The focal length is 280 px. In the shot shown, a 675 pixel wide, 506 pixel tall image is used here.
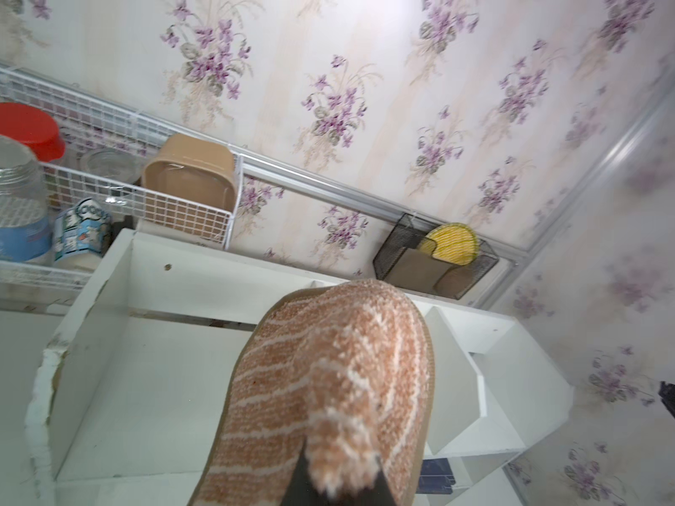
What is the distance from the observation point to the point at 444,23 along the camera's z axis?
468 mm

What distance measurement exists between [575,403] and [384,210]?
0.651 meters

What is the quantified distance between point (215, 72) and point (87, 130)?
20.5cm

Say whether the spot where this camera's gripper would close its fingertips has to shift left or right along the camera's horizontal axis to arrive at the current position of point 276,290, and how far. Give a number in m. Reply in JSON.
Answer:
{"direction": "left", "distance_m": 0.071}

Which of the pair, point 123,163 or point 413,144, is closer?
point 123,163

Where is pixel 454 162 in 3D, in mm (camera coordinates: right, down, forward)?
(259, -187, 624)

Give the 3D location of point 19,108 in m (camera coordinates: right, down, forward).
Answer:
(-0.374, -0.159, 0.333)

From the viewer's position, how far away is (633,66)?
1.911 ft

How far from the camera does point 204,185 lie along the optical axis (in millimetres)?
398

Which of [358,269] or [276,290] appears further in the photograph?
[358,269]

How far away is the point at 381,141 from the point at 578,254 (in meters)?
0.606

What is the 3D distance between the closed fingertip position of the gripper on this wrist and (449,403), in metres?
0.312

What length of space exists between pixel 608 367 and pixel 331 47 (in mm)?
867

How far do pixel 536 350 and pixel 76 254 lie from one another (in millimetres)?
646

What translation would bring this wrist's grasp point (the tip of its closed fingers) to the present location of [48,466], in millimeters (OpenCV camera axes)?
(-194, 85, 96)

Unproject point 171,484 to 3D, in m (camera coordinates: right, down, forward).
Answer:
(-0.138, 0.180, 0.238)

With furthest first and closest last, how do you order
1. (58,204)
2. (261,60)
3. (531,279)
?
(531,279) → (261,60) → (58,204)

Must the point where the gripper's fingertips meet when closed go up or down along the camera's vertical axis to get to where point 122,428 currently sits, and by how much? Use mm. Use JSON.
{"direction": "down", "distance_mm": 91}

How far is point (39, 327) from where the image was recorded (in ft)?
1.652

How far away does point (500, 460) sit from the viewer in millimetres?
455

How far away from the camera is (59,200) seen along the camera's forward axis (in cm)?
36.2

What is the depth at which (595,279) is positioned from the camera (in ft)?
2.288

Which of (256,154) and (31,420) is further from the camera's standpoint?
(256,154)

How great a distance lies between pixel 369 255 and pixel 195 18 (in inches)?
20.82

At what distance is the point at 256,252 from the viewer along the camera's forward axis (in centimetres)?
63.0

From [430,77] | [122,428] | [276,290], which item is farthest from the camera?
[430,77]

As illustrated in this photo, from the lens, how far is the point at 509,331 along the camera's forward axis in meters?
0.492
